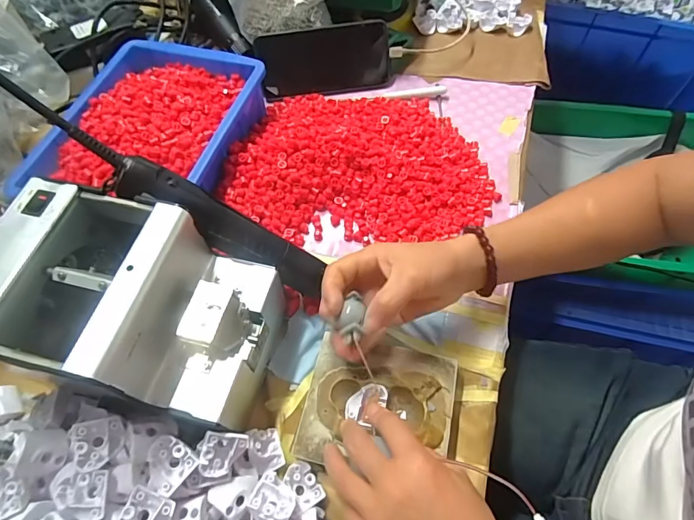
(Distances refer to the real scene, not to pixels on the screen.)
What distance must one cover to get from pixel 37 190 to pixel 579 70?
3.628ft

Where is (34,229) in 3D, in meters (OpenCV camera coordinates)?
(-0.214, -0.021, 0.296)

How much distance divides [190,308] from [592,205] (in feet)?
1.061

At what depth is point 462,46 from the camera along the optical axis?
1.993ft

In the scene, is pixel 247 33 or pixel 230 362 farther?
pixel 247 33

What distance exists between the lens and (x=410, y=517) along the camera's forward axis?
251 millimetres

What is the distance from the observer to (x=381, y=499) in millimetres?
262

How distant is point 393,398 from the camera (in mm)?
353

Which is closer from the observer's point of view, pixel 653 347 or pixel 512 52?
pixel 512 52

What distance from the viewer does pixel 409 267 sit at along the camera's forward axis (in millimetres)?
318

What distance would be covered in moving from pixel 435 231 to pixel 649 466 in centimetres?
26.5

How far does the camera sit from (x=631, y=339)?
2.701ft

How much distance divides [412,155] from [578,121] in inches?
24.56

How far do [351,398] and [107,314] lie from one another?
0.187m

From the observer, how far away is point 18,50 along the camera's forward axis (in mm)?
505

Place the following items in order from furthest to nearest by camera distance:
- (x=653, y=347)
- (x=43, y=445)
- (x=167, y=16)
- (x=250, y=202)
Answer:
(x=653, y=347) → (x=167, y=16) → (x=250, y=202) → (x=43, y=445)

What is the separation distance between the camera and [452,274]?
12.96 inches

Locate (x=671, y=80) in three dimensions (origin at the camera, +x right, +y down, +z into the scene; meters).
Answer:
(0.755, -0.417, 1.007)

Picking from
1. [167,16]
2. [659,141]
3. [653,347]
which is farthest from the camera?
[659,141]

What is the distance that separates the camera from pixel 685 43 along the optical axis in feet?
3.154

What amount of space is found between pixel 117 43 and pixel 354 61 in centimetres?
31.0

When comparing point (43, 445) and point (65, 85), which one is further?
point (65, 85)

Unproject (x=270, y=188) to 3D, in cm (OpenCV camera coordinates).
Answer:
(-8.0, -7.5, 45.3)
